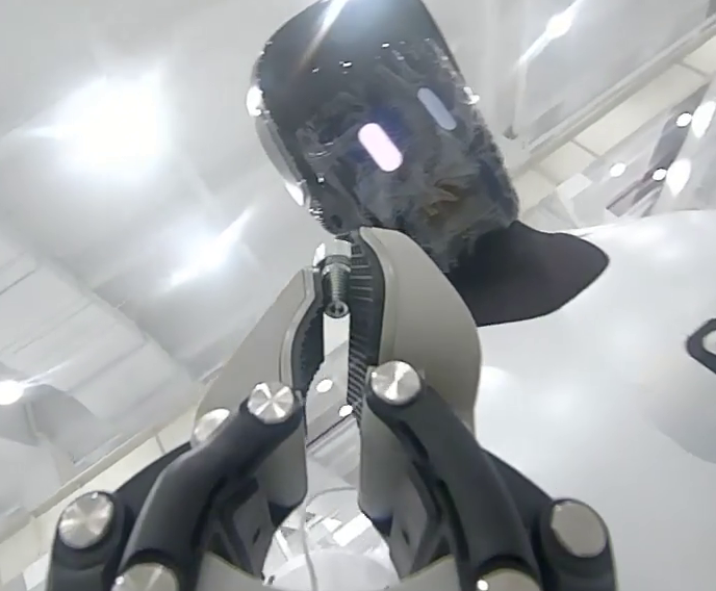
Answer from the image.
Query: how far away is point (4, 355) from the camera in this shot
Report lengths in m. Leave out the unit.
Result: 4.16
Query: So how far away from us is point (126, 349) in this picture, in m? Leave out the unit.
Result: 4.66
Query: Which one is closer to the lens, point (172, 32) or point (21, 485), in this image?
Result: point (172, 32)
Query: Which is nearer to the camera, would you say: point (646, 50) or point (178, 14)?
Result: point (178, 14)
